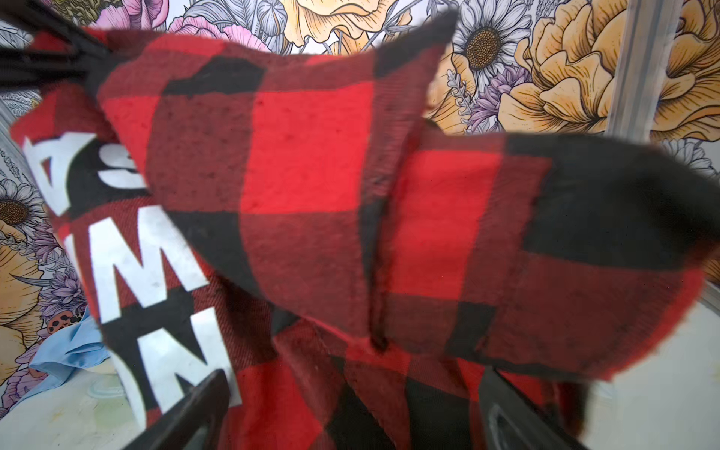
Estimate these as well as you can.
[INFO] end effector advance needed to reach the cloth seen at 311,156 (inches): 0.7
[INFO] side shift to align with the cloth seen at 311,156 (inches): left by 0.4
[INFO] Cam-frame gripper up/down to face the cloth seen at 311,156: up
